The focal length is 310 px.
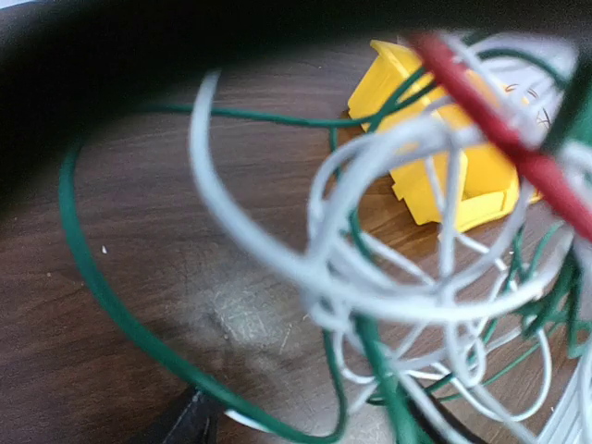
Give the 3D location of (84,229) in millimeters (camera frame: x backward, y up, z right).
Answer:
(-159, 1, -134)

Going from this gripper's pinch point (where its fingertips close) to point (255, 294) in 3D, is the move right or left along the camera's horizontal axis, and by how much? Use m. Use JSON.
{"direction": "left", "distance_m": 0.030}

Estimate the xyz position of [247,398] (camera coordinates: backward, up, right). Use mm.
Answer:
(-151, -91, -30)

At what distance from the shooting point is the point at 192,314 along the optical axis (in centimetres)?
16.3

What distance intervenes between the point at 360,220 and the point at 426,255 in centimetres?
6.6

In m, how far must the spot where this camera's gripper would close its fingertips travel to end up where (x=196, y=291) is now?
0.101

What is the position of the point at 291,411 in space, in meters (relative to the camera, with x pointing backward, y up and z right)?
(-0.156, -0.101, -0.006)

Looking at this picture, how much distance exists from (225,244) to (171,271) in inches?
1.49

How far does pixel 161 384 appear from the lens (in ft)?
0.455

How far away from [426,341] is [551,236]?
0.324 meters

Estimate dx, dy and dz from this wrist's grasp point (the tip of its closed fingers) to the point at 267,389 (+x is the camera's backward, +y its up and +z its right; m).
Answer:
(-0.064, -0.035, -0.021)

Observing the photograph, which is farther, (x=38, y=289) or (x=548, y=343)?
(x=548, y=343)

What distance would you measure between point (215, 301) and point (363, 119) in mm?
213

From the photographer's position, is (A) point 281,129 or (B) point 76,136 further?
(A) point 281,129

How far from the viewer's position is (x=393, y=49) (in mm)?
244

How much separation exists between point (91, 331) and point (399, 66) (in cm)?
28.7

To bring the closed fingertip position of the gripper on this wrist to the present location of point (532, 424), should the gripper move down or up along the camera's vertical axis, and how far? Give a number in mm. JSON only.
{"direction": "down", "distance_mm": 130}

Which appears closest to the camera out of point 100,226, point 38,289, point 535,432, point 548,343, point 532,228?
point 38,289

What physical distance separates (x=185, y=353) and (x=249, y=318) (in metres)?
0.042

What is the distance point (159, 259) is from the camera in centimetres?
17.0

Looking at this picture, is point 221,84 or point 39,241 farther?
point 221,84

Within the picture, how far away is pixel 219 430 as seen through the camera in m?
0.137

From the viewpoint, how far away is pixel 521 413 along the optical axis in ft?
0.668

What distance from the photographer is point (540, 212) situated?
38.1 centimetres

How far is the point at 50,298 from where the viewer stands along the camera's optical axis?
13.4cm

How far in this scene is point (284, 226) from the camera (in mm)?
211

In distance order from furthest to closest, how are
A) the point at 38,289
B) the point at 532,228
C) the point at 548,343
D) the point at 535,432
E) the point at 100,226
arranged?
the point at 532,228 → the point at 548,343 → the point at 535,432 → the point at 100,226 → the point at 38,289
